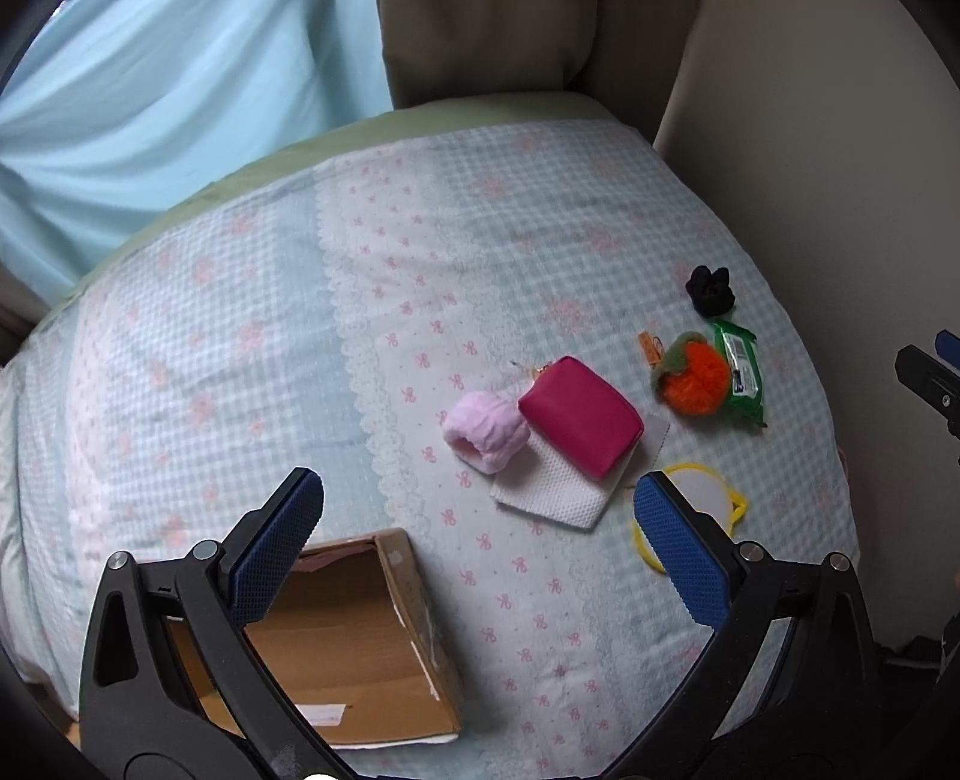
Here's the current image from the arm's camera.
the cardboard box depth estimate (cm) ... 26.4
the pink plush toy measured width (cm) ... 6.4
